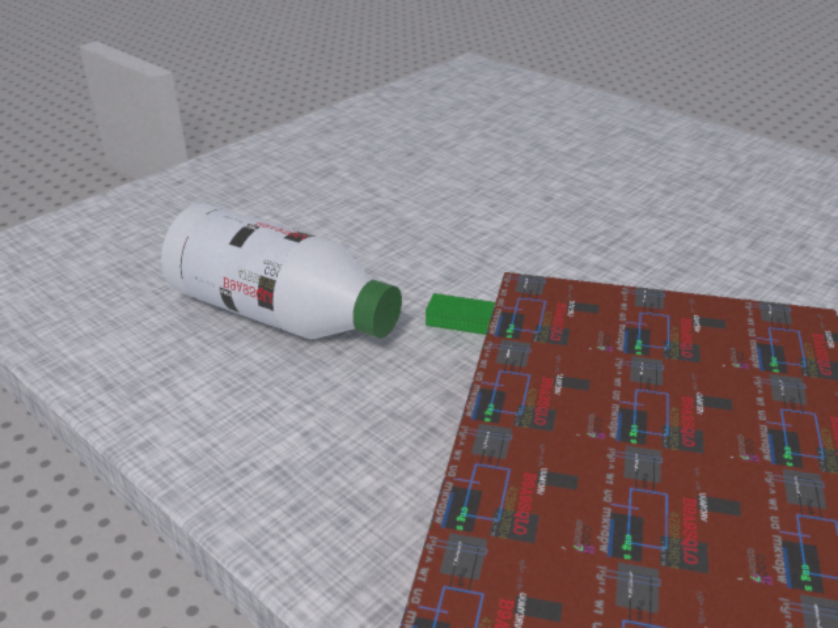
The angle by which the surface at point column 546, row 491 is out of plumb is 90 degrees.
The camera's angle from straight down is 55 degrees.
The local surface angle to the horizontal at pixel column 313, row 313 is 86 degrees.
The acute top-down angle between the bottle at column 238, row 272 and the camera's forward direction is 59 degrees.
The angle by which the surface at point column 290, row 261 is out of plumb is 61 degrees.
